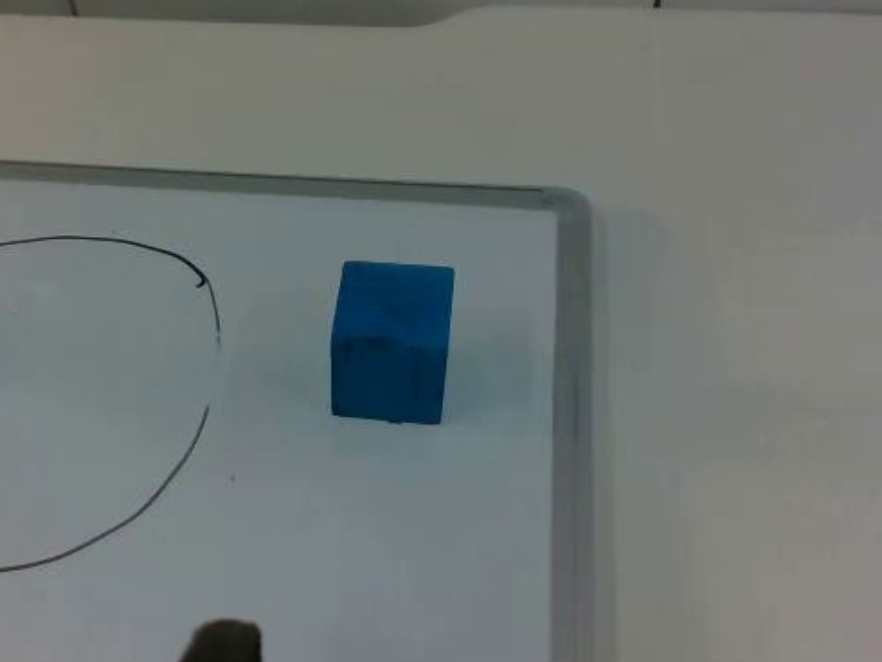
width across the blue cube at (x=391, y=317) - 0.047 m
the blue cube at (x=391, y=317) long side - 0.067 m
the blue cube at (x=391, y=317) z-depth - 0.451 m
